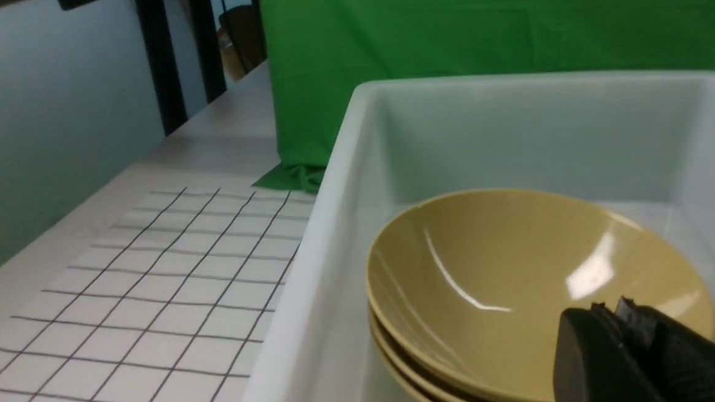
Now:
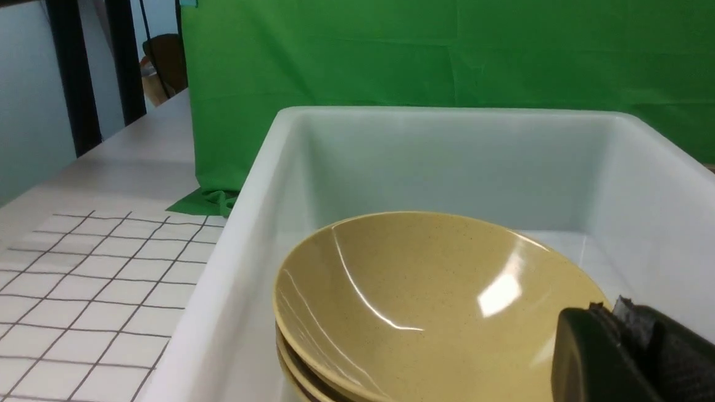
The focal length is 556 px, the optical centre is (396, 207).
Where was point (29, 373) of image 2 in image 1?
[137, 343]
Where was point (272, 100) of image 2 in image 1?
[349, 75]
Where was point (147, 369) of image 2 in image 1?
[241, 340]
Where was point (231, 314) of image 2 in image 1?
[324, 298]
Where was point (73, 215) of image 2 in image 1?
[167, 192]
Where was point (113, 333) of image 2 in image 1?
[210, 306]
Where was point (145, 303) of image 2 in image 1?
[237, 278]
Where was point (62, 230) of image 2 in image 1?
[158, 208]
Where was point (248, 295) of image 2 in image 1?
[339, 277]
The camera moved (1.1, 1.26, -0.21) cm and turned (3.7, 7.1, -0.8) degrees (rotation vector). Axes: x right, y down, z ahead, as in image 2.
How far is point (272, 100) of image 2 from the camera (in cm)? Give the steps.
Same point in image 1: (349, 75)
Lens distortion: small
Corrected for the turn = (349, 75) rotated by (-3.7, -7.1, 0.8) degrees = (281, 109)
Parallax in x = 281 − 272 = 9 px, too small to triangulate
Depth by eye ≈ 71.5 cm
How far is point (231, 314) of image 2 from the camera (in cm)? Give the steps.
Same point in image 1: (324, 298)
Lens distortion: small
Corrected for the turn = (324, 298) rotated by (-3.7, -7.1, 0.8) degrees = (249, 337)
Parallax in y = 337 − 314 = 23 px
Pixels from centre = 337 − 207 = 130 px
Depth = (focal length × move down − pixels from centre × move ahead) ÷ parallax = (556 × 1.26 − 130 × (-0.21)) ÷ 23 = (700.56 − (-27.3)) ÷ 23 = 727.86 ÷ 23 = 31.6 cm
